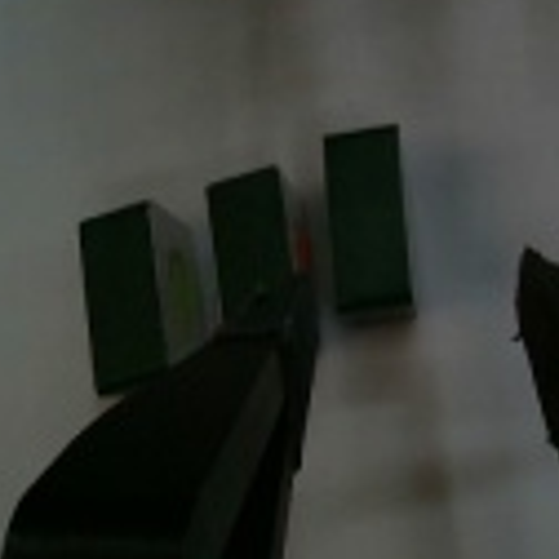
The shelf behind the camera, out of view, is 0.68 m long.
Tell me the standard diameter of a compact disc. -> 12 cm
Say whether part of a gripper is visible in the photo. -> Yes, it is.
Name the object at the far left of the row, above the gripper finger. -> It is a rectangular block with a dark green top and a pale side.
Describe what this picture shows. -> A dim, blurry view from a gripper shows three dark green-topped rectangular blocks standing in a row on a pale surface, with dark gripper fingers in front.
From the point at (x=250, y=228), how far is the point at (x=485, y=6) in m? Leave out the unit. -> 0.096
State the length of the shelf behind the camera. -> The shelf behind the camera is 0.68 m long.
